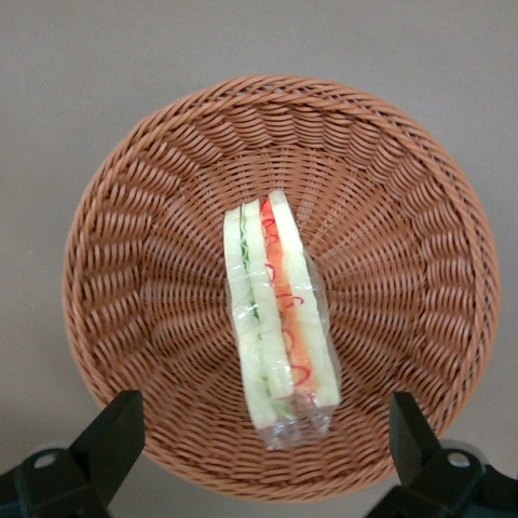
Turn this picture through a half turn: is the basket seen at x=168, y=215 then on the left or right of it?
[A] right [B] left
[A] right

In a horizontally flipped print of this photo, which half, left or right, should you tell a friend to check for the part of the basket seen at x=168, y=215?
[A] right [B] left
[A] right

